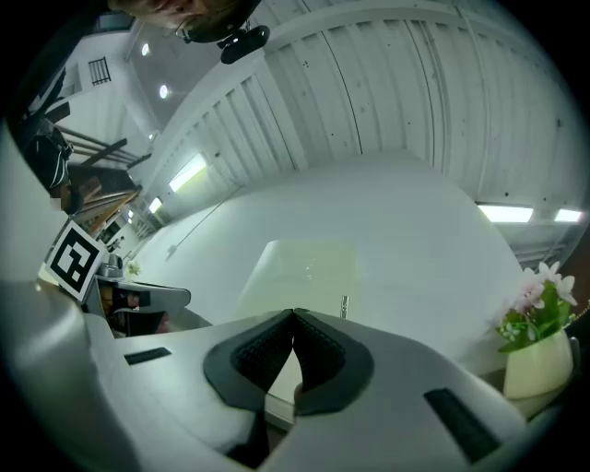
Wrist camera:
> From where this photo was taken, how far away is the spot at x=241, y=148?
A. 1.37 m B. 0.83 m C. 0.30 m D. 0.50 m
A
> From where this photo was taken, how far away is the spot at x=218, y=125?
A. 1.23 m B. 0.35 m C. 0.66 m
A
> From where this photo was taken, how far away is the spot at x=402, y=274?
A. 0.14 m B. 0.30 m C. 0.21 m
B
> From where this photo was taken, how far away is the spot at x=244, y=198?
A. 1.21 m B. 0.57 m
A
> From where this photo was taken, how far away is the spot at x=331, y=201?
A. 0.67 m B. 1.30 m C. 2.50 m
A
